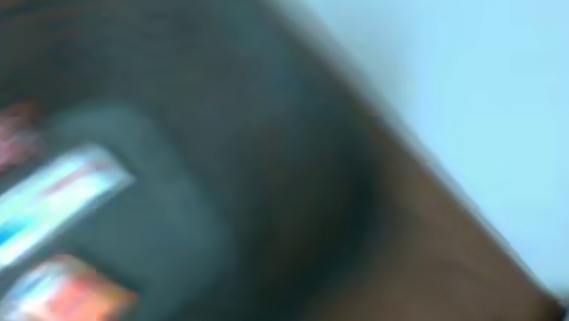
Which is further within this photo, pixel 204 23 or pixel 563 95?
pixel 204 23

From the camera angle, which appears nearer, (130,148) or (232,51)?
(130,148)

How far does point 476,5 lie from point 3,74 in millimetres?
454

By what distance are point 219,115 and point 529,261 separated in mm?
448

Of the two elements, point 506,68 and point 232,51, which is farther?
point 232,51

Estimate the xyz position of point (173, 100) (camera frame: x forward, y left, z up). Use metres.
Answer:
(0.543, 0.123, 0.067)

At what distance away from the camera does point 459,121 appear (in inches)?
21.66

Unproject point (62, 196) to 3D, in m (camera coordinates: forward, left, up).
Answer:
(0.459, 0.208, -0.035)

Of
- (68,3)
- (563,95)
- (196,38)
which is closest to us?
(563,95)

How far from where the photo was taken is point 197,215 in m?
0.498

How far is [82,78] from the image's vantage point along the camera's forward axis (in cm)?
50.0

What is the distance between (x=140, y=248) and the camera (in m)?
0.460

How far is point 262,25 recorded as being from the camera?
0.635 m

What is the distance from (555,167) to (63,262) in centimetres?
51.3

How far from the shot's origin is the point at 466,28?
482 mm

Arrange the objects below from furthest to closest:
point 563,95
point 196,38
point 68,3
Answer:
point 196,38 > point 68,3 > point 563,95

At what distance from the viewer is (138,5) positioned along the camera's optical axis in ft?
1.801

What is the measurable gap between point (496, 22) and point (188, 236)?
1.238 ft

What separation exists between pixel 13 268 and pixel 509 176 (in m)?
0.527

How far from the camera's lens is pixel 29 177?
1.496ft

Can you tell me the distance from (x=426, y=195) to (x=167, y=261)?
35.9 cm

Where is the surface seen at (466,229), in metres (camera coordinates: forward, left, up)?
(0.632, -0.257, -0.097)

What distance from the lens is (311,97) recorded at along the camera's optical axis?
2.095 ft
